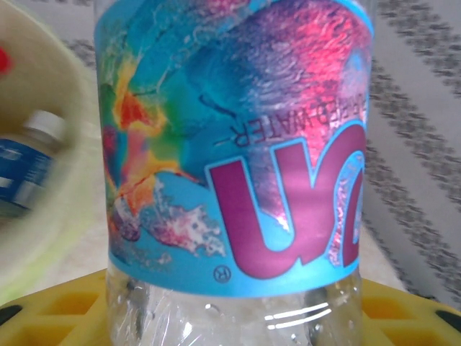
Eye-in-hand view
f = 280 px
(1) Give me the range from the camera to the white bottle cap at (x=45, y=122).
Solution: 0.252 m
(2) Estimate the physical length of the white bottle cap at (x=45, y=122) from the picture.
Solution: 0.031 m
